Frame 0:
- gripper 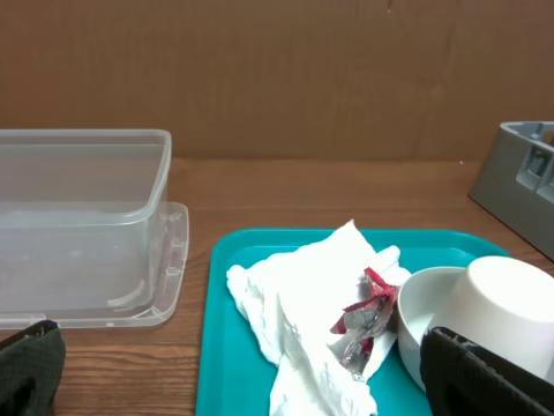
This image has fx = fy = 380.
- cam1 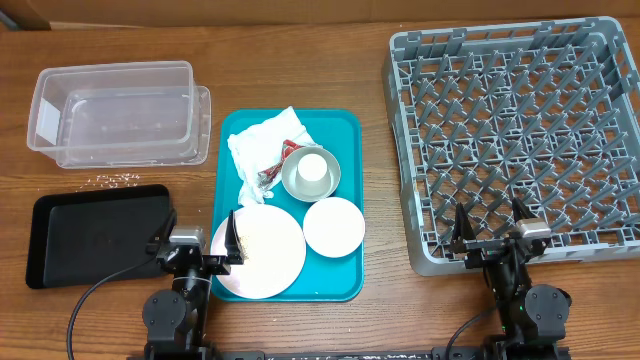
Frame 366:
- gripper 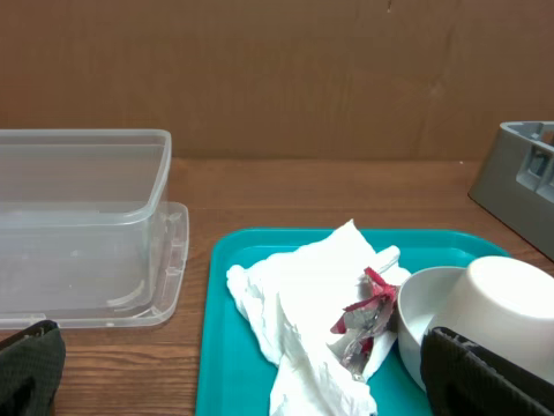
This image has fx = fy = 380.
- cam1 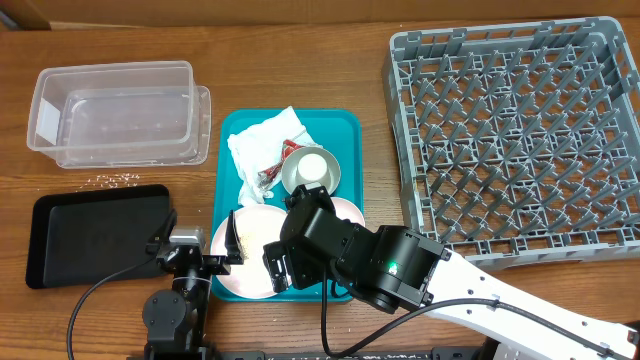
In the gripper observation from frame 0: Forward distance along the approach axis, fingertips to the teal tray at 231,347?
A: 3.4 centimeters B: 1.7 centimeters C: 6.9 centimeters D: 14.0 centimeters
D
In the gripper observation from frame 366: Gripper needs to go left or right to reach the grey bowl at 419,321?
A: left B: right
B
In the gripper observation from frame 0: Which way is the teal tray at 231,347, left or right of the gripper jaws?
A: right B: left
B
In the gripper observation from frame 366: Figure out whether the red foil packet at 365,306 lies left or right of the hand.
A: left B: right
B
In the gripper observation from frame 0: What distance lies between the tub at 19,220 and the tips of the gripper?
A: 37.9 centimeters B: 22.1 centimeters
B
